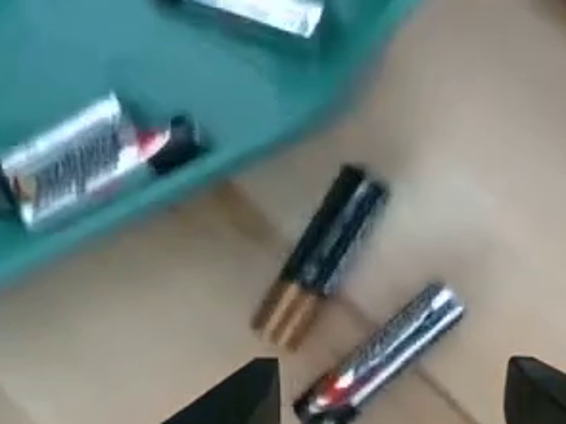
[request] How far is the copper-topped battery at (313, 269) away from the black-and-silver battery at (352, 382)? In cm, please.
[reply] 2.9 centimeters.
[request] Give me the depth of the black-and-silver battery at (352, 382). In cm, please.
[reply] 15.0 centimeters.
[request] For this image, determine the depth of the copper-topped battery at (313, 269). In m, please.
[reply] 0.152 meters.
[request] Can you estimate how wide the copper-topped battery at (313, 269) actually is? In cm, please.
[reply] 1.4 centimeters.
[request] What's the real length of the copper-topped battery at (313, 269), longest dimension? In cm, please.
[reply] 4.8 centimeters.
